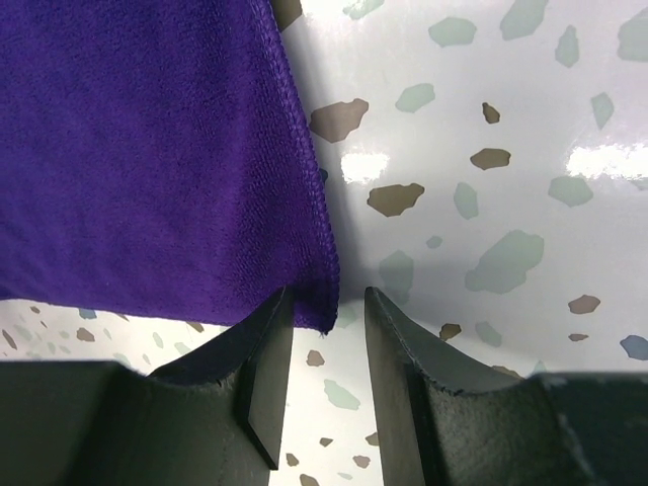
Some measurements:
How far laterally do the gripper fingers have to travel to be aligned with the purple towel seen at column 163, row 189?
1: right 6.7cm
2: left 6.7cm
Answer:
2
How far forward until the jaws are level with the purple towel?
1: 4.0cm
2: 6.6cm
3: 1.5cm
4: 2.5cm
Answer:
1
